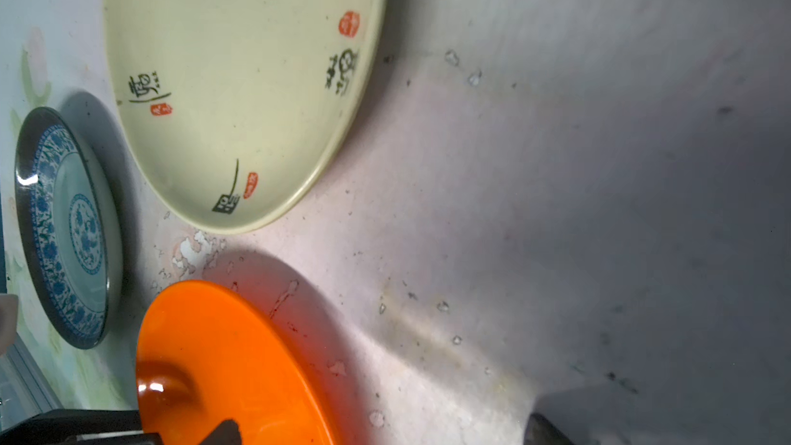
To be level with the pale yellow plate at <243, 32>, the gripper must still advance 0.086 m.
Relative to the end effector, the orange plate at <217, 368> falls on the left.
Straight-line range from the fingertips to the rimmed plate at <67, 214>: 0.283 m.
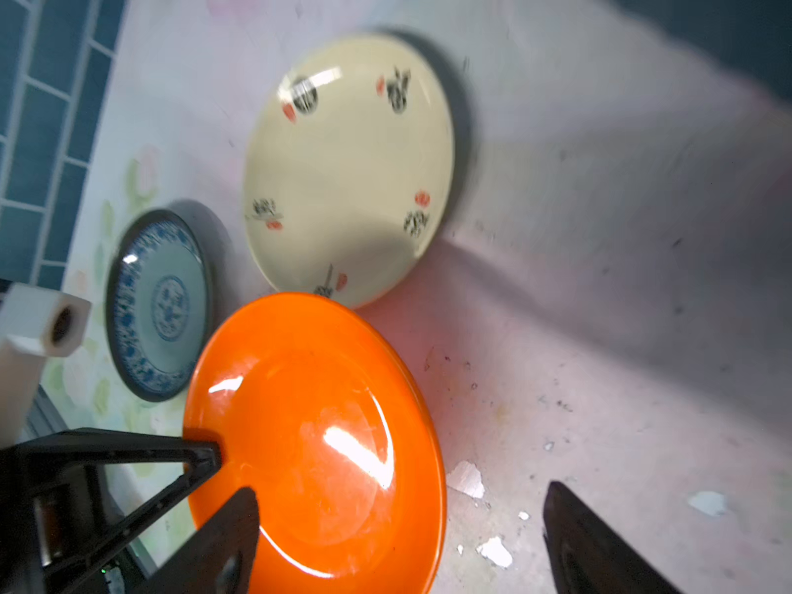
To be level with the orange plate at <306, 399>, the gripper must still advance 0.073 m.
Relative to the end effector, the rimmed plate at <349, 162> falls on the left.
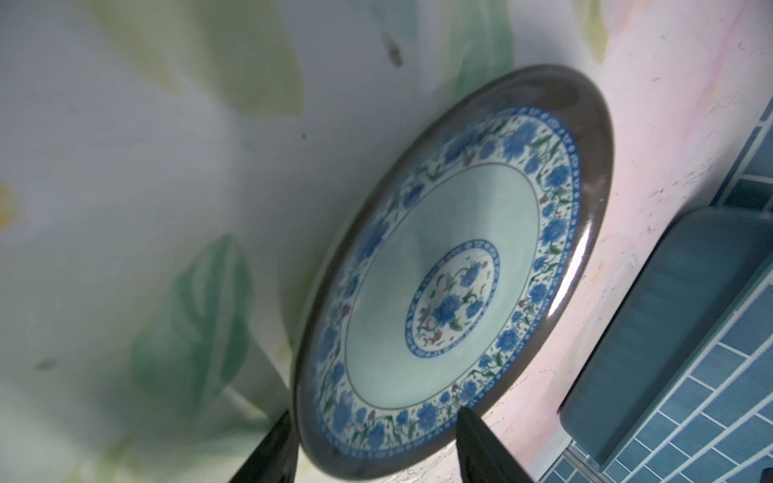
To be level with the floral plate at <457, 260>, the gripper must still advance 0.027 m.
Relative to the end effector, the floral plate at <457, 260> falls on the right.
